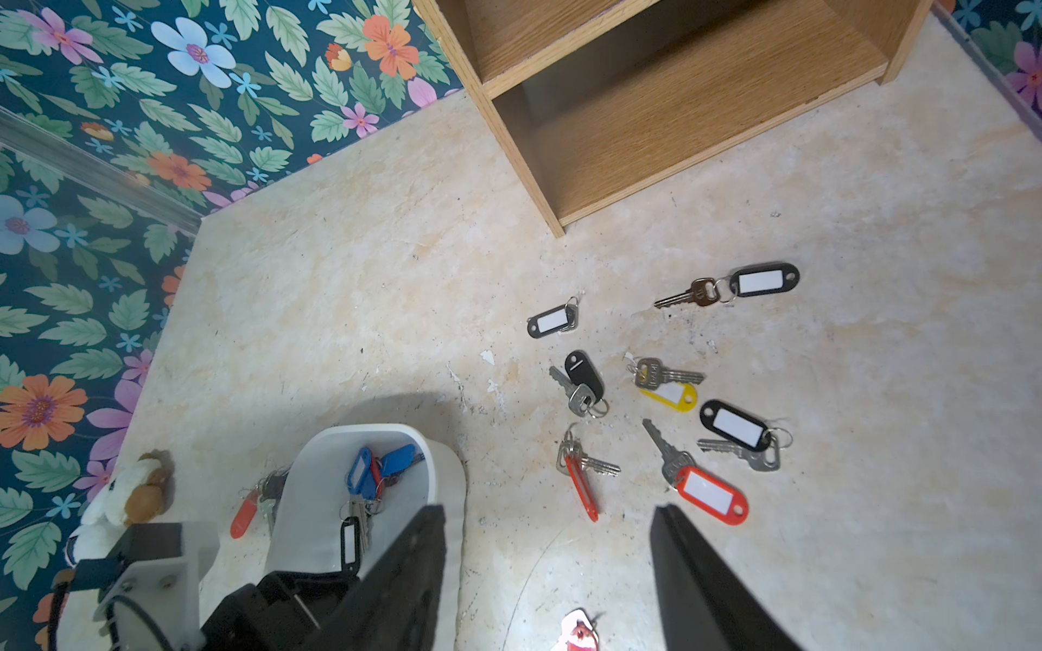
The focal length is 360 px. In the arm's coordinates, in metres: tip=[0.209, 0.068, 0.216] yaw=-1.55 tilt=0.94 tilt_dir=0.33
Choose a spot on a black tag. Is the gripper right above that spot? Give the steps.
Black tag: pixel (580, 369)
Where the gripper would land: (649, 504)
Offset right in the image ≈ -0.047 m
Offset up in the image ≈ 0.102 m
Image right, in the arm's axes = (cos(yaw), sin(yaw)) = (cos(-1.55), sin(-1.55)) = (0.021, -1.000)
Image up, in the arm's axes = (-sin(yaw), cos(yaw)) = (1.000, 0.021)
Move = offset right · image right + offset up · image up = -0.047 · (0.021, -1.000) + 0.102 · (1.000, 0.021) = (0.101, 0.049) m
Goal = tip + move = (0.209, 0.068) + (0.101, 0.049) = (0.310, 0.117) m
Length of the move = √(0.101² + 0.049²) = 0.112 m
Lined up (within 0.02 m)? 0.112 ≥ 0.02, so no
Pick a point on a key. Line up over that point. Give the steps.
Key: pixel (703, 294)
Where the gripper would land: (649, 504)
Offset right in the image ≈ 0.062 m
Offset up in the image ≈ 0.152 m
Image right, in the arm's axes = (cos(yaw), sin(yaw)) = (cos(-1.55), sin(-1.55)) = (0.021, -1.000)
Image up, in the arm's axes = (-sin(yaw), cos(yaw)) = (1.000, 0.021)
Move = offset right · image right + offset up · image up = 0.062 · (0.021, -1.000) + 0.152 · (1.000, 0.021) = (0.153, -0.059) m
Goal = tip + move = (0.209, 0.068) + (0.153, -0.059) = (0.362, 0.009) m
Length of the move = √(0.153² + (-0.059)²) = 0.164 m
Lined up before the move (within 0.02 m)? 0.164 ≥ 0.02, so no
